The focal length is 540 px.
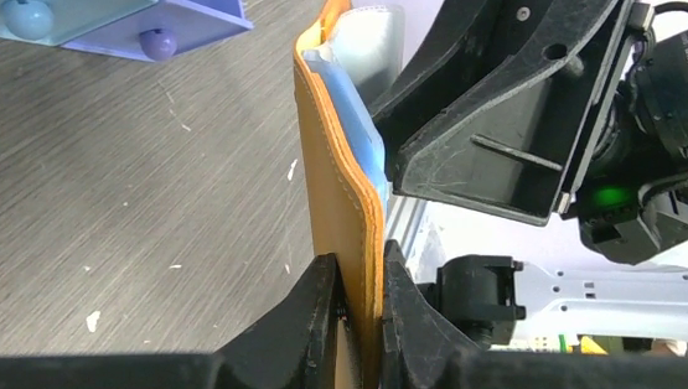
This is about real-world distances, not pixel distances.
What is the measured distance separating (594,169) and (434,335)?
0.24 m

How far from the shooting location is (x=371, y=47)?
0.535ft

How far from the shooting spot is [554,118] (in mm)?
204

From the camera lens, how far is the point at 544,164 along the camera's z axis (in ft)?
0.66

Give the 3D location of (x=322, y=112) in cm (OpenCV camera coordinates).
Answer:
(-0.5, -1.9, 12.2)

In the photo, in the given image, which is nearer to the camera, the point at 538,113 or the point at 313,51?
the point at 313,51

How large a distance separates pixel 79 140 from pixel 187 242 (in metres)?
0.09

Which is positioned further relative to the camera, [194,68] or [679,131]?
[194,68]

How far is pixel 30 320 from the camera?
0.25 metres

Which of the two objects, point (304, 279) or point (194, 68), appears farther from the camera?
point (194, 68)

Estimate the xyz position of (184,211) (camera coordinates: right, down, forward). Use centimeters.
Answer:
(-10.3, 1.1, 35.2)

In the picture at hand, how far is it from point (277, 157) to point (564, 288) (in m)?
0.28

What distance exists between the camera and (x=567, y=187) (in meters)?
0.22

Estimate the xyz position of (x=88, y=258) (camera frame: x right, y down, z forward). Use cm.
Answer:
(-13.4, 3.3, 28.4)

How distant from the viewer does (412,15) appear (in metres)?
0.68

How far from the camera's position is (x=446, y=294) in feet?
1.66

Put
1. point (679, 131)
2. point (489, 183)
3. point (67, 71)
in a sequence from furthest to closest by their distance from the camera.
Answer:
1. point (67, 71)
2. point (679, 131)
3. point (489, 183)

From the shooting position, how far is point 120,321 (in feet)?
0.97

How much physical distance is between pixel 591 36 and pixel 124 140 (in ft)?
0.84

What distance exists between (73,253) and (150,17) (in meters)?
0.13

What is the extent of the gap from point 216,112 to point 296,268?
14.7 cm

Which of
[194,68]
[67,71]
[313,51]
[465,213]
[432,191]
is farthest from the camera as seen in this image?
[465,213]

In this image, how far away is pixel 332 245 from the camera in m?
0.13
